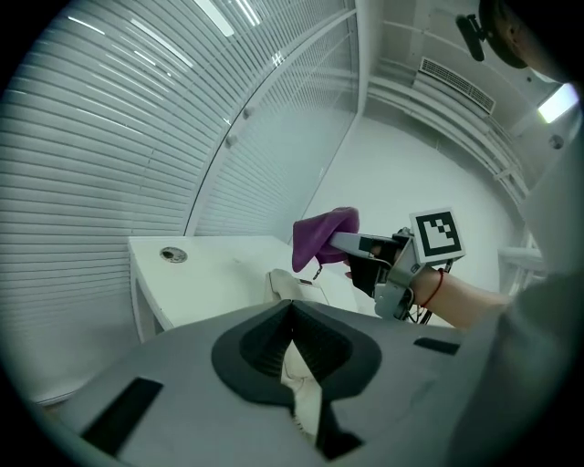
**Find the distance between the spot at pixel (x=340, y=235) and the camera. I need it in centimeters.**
21.0 centimeters

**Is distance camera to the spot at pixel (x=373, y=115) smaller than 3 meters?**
Yes

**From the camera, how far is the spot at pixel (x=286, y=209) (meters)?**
1.011 meters

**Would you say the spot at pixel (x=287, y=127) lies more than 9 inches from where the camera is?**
Yes

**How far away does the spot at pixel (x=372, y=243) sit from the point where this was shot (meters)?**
0.176 meters

